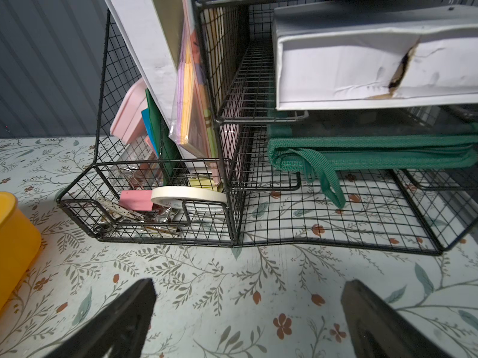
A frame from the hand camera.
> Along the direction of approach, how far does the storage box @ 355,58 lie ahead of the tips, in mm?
Approx. 81 millimeters.
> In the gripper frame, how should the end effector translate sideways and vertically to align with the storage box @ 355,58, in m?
Move 0.065 meters to the right and 0.093 meters up.
